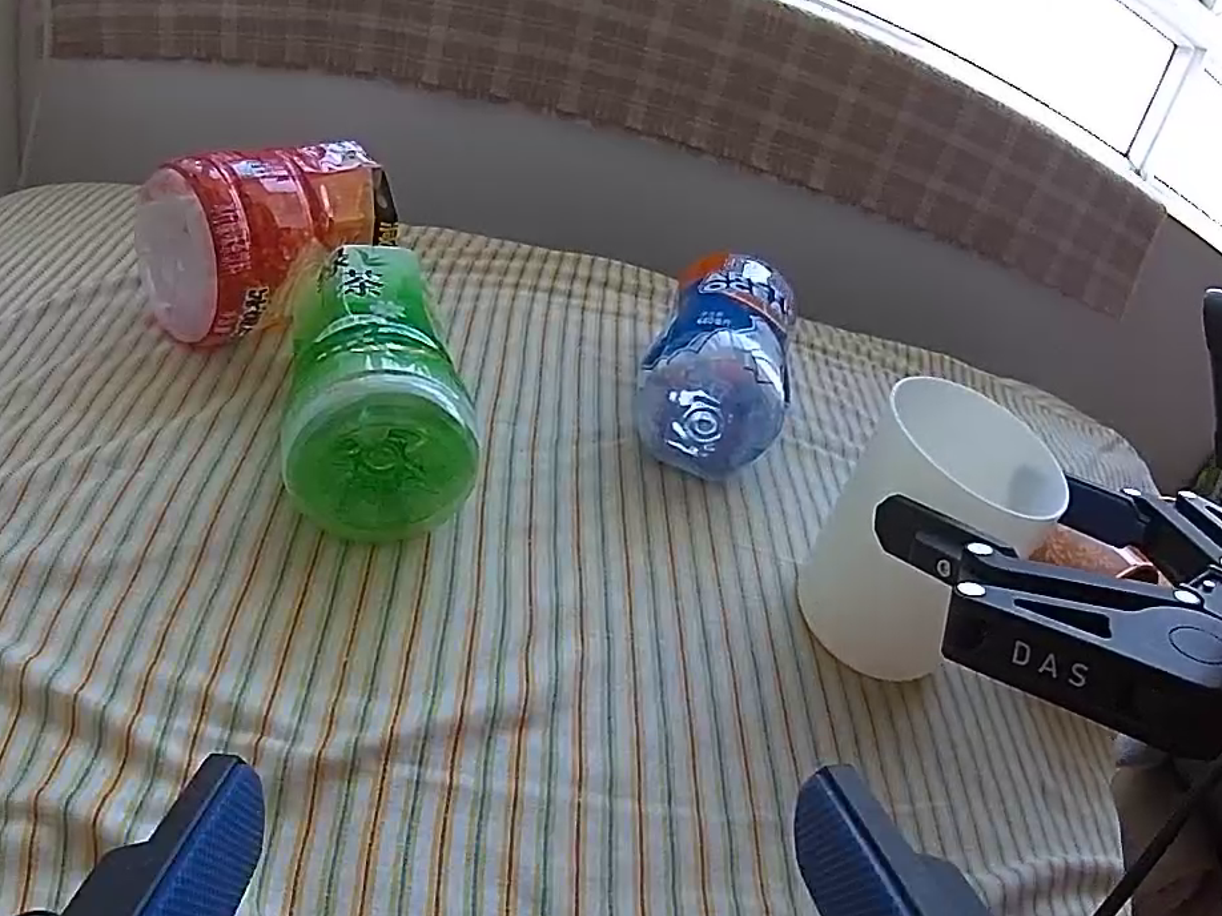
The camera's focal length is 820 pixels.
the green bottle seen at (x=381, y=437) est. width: 5.6 cm
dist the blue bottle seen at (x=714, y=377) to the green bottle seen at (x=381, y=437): 13.3 cm
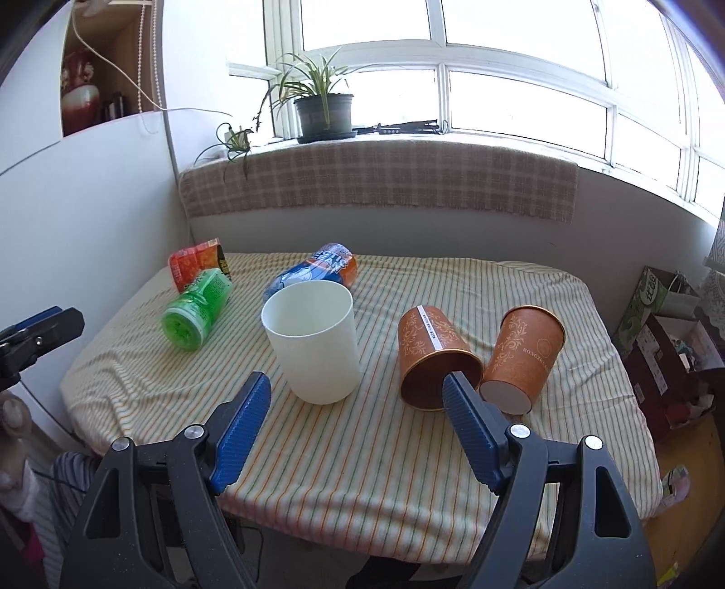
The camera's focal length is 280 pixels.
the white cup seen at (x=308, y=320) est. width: 6.5 cm
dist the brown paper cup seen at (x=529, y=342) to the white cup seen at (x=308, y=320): 19.6 cm
